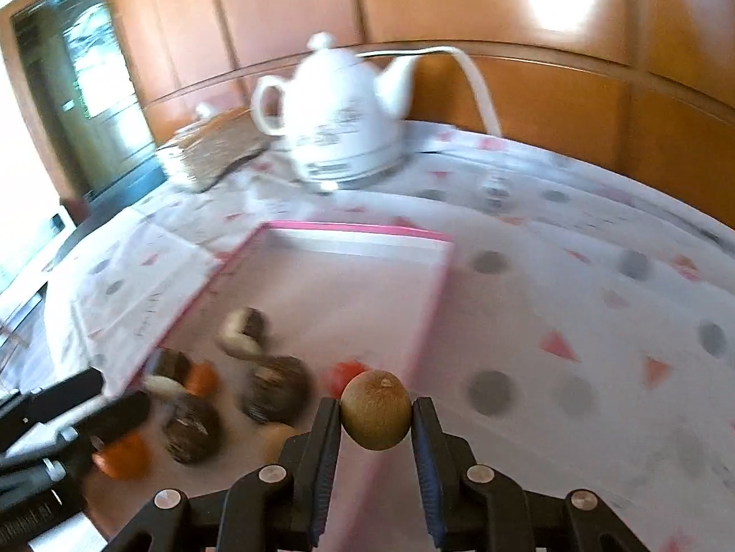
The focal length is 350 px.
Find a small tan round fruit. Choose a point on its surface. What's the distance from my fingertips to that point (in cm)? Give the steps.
Where the fingertips would meet: pixel (377, 409), depth ≈ 12.9 cm
Small tan round fruit: pixel (374, 398), depth ≈ 11.3 cm
Forward = object depth − fingertip depth = 11.3 − 12.9 = -1.6 cm
Right of the fingertips ≈ -0.1 cm
Down from the fingertips ≈ -0.9 cm
Distance = √(forward² + right² + down²) = √((-1.6)² + (-0.1)² + (-0.9)²) = 1.8 cm
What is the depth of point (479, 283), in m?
0.261
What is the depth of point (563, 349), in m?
0.213
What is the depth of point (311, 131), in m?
0.357
